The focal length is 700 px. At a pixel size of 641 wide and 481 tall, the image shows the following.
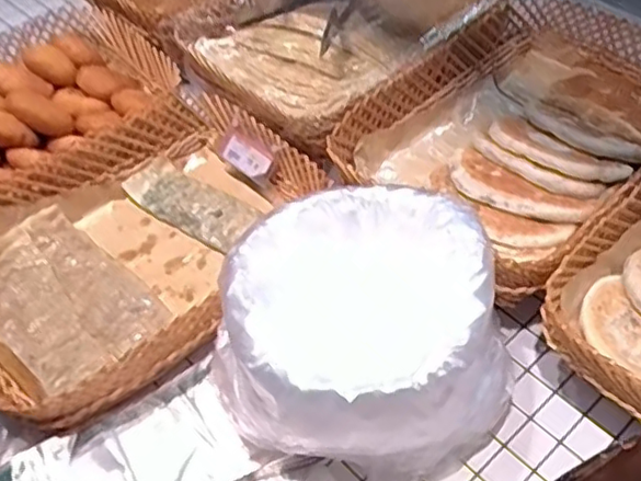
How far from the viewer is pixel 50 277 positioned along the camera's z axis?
31.09 inches

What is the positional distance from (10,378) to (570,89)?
2.296 feet

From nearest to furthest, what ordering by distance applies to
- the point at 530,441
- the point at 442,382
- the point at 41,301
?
the point at 442,382
the point at 530,441
the point at 41,301

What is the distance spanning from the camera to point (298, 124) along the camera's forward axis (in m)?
0.762

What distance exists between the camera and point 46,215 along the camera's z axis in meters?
0.799

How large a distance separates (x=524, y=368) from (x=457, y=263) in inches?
8.08

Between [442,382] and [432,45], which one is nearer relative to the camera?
[442,382]

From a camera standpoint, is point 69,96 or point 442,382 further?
point 69,96

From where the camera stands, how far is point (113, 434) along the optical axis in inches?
27.60

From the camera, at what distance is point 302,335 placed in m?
0.536

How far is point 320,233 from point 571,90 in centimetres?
42.7

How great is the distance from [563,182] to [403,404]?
33.1 cm

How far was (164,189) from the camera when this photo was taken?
82.2 centimetres

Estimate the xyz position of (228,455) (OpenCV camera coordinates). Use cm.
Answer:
(-8.7, 20.6, 67.9)

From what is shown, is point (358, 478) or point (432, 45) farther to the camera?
point (432, 45)

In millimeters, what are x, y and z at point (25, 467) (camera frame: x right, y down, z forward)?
(-272, 212, 683)

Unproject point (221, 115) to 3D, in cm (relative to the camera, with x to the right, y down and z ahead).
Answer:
(-10.8, -13.9, 80.6)

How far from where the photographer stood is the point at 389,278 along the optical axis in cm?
56.6

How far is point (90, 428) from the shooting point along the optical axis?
0.699m

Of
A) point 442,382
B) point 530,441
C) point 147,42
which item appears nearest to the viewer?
point 442,382

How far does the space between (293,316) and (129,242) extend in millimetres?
326

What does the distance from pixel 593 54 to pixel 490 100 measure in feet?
0.459

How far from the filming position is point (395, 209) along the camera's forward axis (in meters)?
0.612
